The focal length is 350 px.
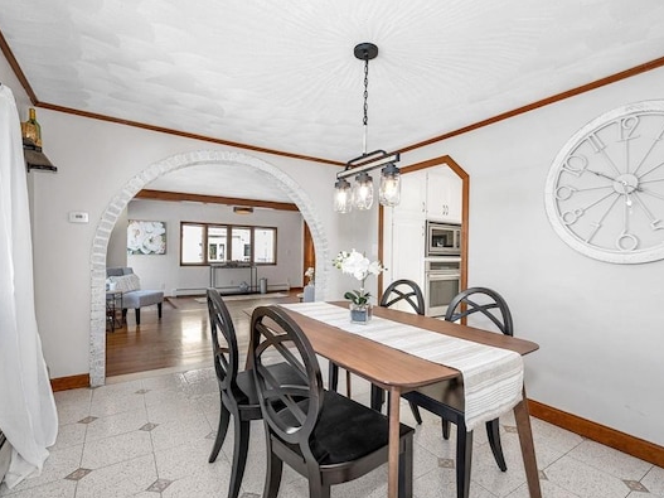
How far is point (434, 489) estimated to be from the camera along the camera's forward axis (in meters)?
1.76

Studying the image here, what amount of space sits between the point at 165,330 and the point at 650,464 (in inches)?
220

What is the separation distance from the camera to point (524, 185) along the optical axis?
8.75 feet

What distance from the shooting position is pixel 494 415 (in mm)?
1342

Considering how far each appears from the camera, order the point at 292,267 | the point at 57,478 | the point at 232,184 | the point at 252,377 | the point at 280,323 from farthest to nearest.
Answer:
the point at 292,267 > the point at 232,184 > the point at 57,478 > the point at 252,377 > the point at 280,323

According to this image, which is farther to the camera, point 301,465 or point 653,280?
point 653,280

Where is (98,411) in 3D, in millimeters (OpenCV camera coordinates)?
(-1723, 1216, 2737)

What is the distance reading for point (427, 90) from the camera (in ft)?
8.24

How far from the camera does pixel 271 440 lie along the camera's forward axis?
144cm

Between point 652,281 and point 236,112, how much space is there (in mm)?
3238

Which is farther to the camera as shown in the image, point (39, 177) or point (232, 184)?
point (232, 184)

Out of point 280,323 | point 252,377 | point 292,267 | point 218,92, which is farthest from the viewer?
point 292,267

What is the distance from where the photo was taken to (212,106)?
296 centimetres

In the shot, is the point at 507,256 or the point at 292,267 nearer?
the point at 507,256

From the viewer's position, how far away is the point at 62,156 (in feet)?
10.4

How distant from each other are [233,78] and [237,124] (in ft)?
2.86

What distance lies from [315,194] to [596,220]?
295cm

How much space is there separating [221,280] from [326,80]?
7909mm

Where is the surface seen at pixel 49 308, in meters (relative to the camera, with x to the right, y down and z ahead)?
(-2.34, 0.50, 3.12)

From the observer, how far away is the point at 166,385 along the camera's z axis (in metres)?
3.25

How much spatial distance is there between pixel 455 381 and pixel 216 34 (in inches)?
90.0

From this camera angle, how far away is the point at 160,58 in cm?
227

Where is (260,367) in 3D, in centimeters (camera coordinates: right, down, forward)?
(-29, 49, 147)
